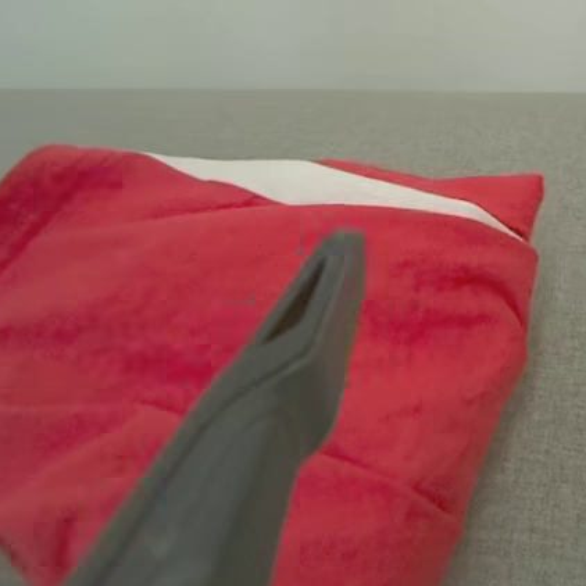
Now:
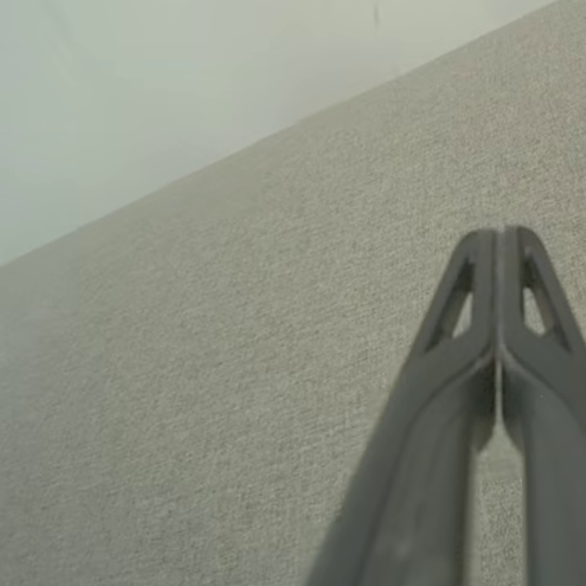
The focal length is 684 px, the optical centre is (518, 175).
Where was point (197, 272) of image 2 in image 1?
hidden
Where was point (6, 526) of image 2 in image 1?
out of view
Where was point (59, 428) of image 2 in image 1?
out of view
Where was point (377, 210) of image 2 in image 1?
hidden
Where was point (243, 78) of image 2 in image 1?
[300, 6]
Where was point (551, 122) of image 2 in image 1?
out of view
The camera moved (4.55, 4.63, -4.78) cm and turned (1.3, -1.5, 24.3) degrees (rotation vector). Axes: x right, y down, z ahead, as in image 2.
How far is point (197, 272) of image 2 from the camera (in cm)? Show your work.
Same point in image 1: hidden, so can't triangulate
Depth ≈ 34.0 cm
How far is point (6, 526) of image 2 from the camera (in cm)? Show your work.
Same point in image 1: out of view, so can't triangulate
Depth ≈ 25.9 cm
